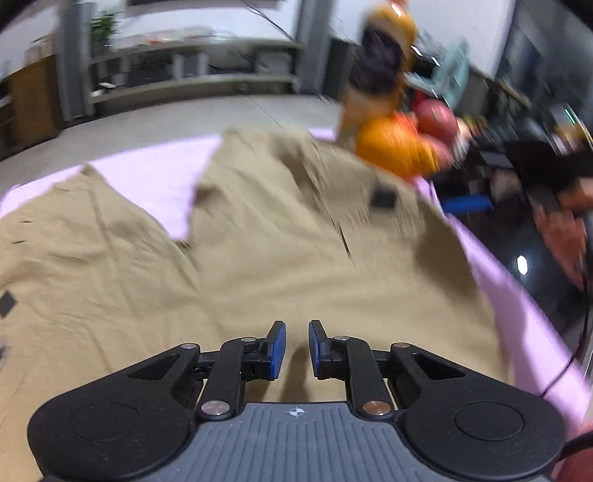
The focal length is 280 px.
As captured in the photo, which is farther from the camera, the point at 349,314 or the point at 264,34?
the point at 264,34

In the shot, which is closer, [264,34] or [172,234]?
[172,234]

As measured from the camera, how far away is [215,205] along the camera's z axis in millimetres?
250

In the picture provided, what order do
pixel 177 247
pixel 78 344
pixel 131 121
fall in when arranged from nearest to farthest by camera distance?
pixel 78 344, pixel 177 247, pixel 131 121

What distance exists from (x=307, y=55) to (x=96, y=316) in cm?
230.8

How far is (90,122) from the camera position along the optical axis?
53.21 inches

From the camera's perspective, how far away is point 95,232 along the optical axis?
21.0 cm

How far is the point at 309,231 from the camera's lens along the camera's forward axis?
24.6cm

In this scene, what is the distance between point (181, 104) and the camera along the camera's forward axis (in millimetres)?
1589

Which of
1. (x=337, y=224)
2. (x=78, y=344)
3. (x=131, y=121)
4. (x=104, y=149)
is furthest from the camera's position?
(x=131, y=121)

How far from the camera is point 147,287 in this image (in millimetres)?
186

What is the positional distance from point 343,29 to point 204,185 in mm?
2447

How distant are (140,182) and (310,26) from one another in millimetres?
2157

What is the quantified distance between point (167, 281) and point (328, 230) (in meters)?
0.146

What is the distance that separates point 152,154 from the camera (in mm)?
339

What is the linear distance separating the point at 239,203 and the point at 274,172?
69mm

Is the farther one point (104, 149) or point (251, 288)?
point (104, 149)

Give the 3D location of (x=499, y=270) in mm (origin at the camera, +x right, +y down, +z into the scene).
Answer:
(261, 9, 290)

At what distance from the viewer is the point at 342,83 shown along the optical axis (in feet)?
6.039

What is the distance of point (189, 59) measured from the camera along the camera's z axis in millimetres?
1410

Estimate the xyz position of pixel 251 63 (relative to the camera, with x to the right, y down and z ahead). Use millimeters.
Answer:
(-366, -1573, 1739)

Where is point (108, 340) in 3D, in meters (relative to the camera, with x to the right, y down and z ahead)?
(-0.130, 0.053, 0.152)
